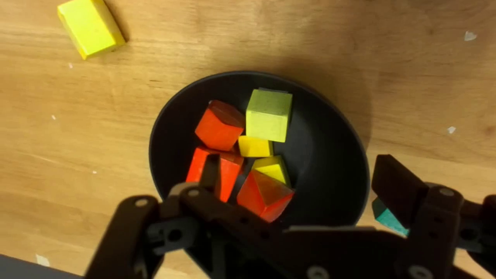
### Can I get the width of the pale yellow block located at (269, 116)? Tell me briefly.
Close to 3.4 cm.

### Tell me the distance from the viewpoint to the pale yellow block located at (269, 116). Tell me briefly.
Somewhere near 21.9 cm.

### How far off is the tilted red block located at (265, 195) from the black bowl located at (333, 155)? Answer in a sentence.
That's roughly 6.7 cm.

